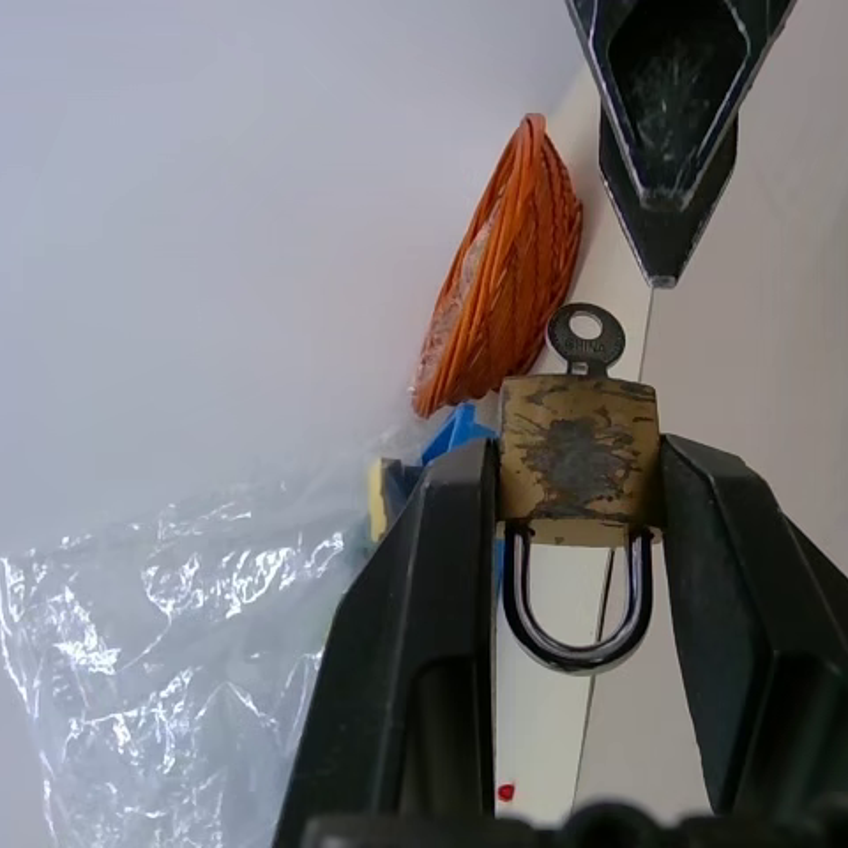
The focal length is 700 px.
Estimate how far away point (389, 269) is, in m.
0.74
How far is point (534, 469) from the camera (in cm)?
9.4
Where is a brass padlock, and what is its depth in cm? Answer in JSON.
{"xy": [580, 431], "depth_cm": 9.5}
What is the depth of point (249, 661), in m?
0.49
